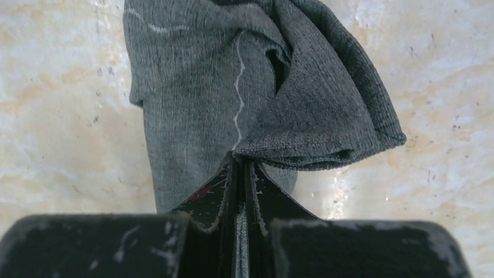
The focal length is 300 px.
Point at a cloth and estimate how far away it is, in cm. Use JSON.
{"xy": [258, 84], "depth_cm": 14.6}
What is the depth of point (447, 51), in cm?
16.0
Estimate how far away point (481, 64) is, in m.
0.16
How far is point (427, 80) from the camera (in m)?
0.17
